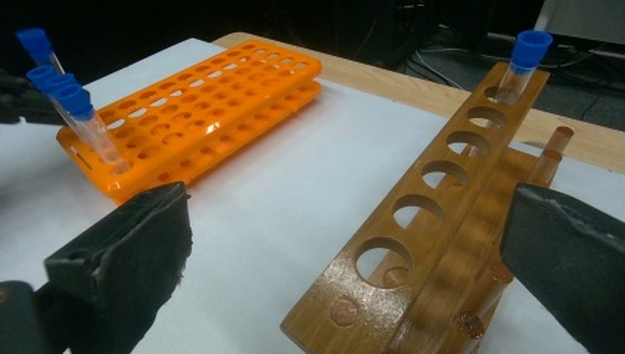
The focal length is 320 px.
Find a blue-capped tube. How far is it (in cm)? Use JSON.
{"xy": [534, 40], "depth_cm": 17.6}
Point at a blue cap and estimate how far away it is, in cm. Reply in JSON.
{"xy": [70, 95], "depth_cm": 20.2}
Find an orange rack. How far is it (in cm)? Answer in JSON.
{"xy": [183, 123], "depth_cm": 28.5}
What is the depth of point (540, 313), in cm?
19.0
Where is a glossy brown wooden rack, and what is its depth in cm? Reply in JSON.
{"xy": [353, 304], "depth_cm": 11.9}
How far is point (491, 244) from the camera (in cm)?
20.9
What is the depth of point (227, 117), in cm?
28.4
